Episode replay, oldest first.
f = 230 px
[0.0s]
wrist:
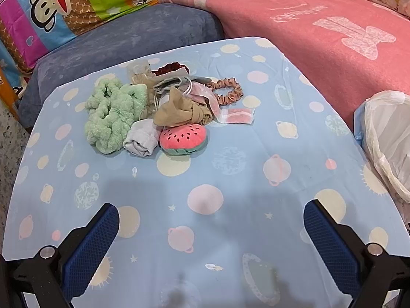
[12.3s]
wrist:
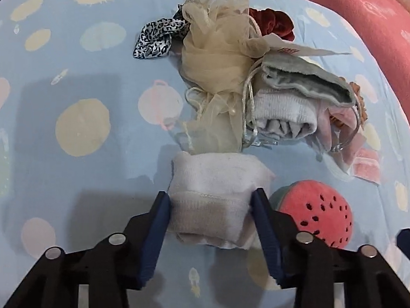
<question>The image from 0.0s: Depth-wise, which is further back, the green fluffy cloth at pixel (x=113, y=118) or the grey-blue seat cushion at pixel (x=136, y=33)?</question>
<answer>grey-blue seat cushion</answer>
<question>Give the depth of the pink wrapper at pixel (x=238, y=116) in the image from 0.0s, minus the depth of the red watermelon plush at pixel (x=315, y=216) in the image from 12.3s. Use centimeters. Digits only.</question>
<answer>26.4</answer>
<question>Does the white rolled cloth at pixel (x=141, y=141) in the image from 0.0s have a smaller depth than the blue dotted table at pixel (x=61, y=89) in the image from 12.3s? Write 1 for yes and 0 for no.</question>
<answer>0</answer>
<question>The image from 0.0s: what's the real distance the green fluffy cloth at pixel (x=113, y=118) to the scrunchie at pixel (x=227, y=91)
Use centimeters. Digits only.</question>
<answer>22.6</answer>
